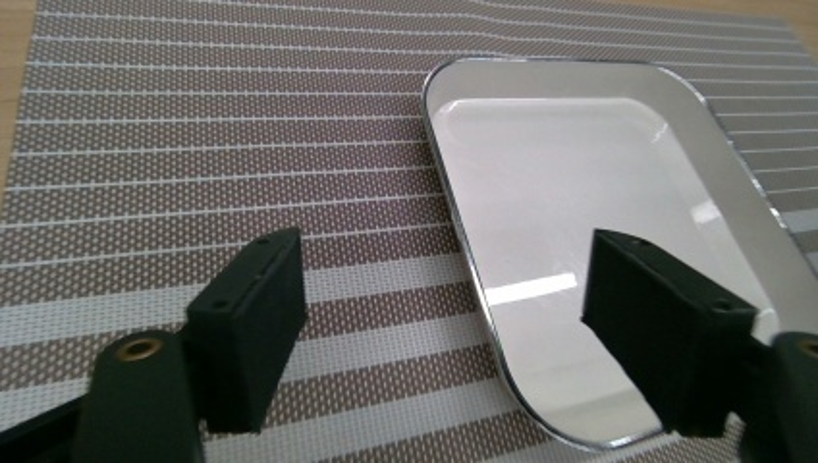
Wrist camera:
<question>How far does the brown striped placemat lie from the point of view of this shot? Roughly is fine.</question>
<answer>Approx. 15 centimetres.</answer>
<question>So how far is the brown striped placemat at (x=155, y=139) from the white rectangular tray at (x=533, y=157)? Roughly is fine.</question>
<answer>Approx. 15 centimetres.</answer>
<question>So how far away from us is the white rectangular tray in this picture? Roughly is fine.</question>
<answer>Approx. 19 centimetres.</answer>
